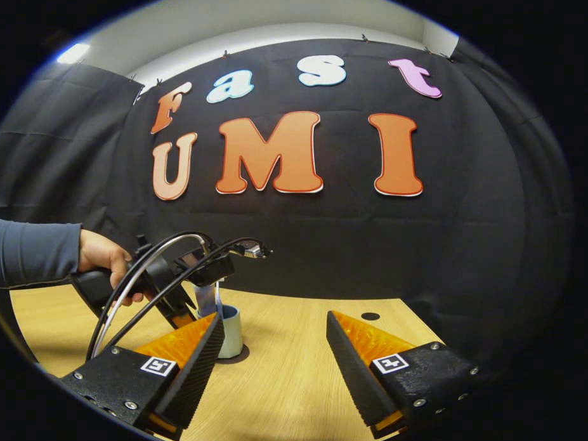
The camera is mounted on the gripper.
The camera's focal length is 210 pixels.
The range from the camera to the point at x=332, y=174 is fifty-nine centimetres.
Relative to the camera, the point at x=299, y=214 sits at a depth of sixty-three centimetres.
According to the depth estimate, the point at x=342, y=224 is sixty centimetres from the camera.
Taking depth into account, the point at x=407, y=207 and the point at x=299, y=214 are thirty-four centimetres apart.
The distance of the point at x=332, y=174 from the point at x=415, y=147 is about thirty-one centimetres.
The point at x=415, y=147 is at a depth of fifty-three centimetres.
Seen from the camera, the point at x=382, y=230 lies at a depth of fifty-eight centimetres.
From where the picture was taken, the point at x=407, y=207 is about fifty-five centimetres away.
